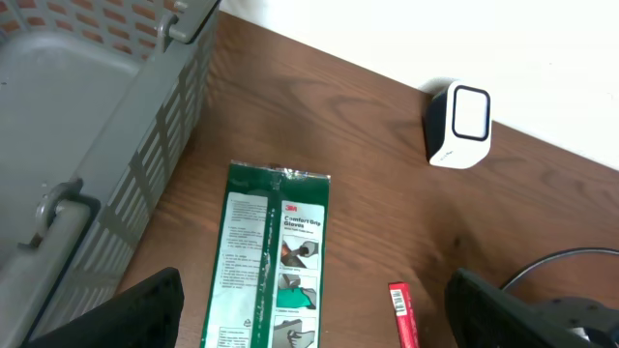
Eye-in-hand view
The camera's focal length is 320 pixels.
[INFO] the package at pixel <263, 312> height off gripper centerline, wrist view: down 243 mm
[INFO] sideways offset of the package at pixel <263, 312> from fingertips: left 59 mm
